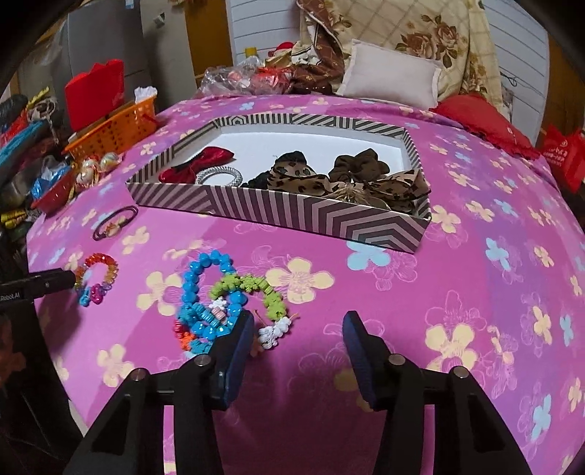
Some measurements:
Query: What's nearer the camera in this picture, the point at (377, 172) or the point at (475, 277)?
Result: point at (475, 277)
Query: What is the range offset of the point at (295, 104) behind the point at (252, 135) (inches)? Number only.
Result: 6.3
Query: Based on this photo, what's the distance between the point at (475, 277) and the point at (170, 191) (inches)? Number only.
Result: 11.6
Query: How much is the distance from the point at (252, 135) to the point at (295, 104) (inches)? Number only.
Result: 10.5
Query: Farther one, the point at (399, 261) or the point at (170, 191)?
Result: point at (170, 191)
